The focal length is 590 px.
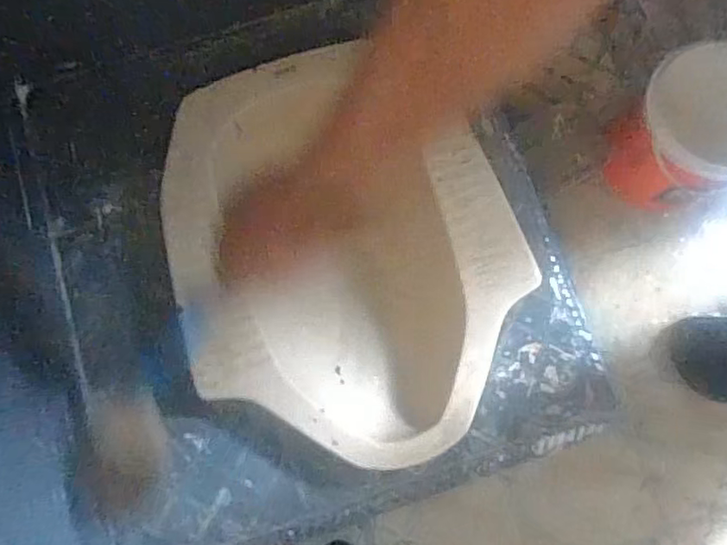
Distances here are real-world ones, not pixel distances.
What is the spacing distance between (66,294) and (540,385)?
0.565 m

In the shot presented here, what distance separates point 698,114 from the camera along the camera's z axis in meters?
0.786

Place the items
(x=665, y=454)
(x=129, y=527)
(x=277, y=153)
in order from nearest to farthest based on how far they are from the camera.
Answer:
(x=129, y=527), (x=277, y=153), (x=665, y=454)

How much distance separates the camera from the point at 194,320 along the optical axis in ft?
2.134

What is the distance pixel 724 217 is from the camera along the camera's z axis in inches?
37.39

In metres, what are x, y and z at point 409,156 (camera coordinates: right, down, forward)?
(0.061, -0.153, 0.775)

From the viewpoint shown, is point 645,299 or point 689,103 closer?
point 689,103

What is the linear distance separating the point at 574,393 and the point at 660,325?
305 mm

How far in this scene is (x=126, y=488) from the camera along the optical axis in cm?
64.4

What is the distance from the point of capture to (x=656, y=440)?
0.883 m

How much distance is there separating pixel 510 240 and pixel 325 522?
1.243 feet

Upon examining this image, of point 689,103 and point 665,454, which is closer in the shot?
point 689,103

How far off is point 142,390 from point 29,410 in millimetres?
114

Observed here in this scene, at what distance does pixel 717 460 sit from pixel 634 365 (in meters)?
0.181

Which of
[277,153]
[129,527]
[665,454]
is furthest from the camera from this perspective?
[665,454]

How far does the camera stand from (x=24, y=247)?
2.225 feet

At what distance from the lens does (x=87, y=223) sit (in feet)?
2.322

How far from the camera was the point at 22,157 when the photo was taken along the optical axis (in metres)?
0.662

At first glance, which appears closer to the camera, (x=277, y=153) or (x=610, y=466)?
(x=277, y=153)

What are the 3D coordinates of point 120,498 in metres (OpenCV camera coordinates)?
(-0.265, 0.246, 0.641)

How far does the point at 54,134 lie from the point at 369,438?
49.2 centimetres

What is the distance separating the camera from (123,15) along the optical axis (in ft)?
2.076

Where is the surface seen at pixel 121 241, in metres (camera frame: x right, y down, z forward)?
(-0.297, -0.039, 0.723)
